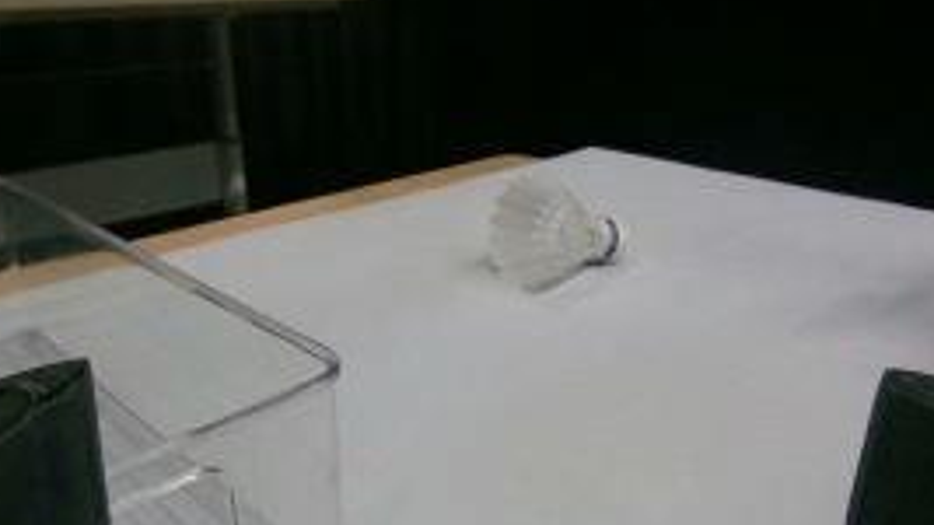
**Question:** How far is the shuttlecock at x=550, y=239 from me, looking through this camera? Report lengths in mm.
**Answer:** 437 mm or so.

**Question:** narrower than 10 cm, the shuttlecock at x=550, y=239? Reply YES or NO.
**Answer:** YES

